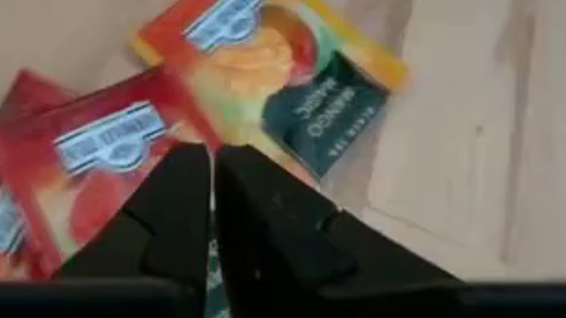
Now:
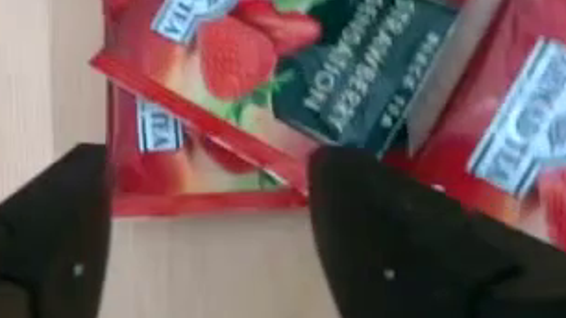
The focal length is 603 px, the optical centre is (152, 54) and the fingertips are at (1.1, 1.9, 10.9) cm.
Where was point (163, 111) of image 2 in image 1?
[17, 215]
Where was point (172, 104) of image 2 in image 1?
[33, 217]
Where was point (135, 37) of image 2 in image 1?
[36, 137]
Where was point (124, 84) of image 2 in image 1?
[3, 170]
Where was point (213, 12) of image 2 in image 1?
[111, 165]
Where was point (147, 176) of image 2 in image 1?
out of view
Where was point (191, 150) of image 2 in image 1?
[17, 262]
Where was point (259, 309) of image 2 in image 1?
out of view
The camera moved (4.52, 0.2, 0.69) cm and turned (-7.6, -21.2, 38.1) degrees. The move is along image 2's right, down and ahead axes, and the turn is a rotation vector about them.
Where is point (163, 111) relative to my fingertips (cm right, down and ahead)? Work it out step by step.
Same point in image 1: (17, 215)
Lens distortion: small
Corrected for the turn = (17, 215) rotated by (7.6, 21.2, -38.1) degrees = (329, 114)
Parallax in x = 329 − 163 = 166 px
Pixels from centre = 329 − 152 = 177 px
Depth = (focal length × move right − pixels from centre × move ahead) ÷ parallax = (603 × 4.52 − 177 × 0.69) ÷ 166 = (2725.56 − 122.13) ÷ 166 = 2603.43 ÷ 166 = 15.7 cm
Right of the camera = (x − centre x) × depth ÷ focal length = (163 − 152) × 15.7 ÷ 603 = 0.3 cm
Down from the camera = (y − centre y) × depth ÷ focal length = (111 − 54) × 15.7 ÷ 603 = 1.5 cm
Offset = (right, down, depth) − fingertips = (0.3, 1.5, 15.7) − (1.1, 1.9, 10.9) = (-0.8, -0.4, 4.8) cm
Between the fingers? no
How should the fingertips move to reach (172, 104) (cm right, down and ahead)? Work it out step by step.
Same point in image 1: (33, 217)
Lens distortion: small
Corrected for the turn = (33, 217) rotated by (7.6, 21.2, -38.1) degrees = (343, 107)
Parallax in x = 343 − 172 = 171 px
Pixels from centre = 343 − 152 = 191 px
Depth = (focal length × move right − pixels from centre × move ahead) ÷ parallax = (603 × 4.52 − 191 × 0.69) ÷ 171 = (2725.56 − 131.79) ÷ 171 = 2593.77 ÷ 171 = 15.2 cm
Right of the camera = (x − centre x) × depth ÷ focal length = (172 − 152) × 15.2 ÷ 603 = 0.5 cm
Down from the camera = (y − centre y) × depth ÷ focal length = (104 − 54) × 15.2 ÷ 603 = 1.3 cm
Offset = (right, down, depth) − fingertips = (0.5, 1.3, 15.2) − (1.1, 1.9, 10.9) = (-0.6, -0.6, 4.3) cm
Between the fingers? no
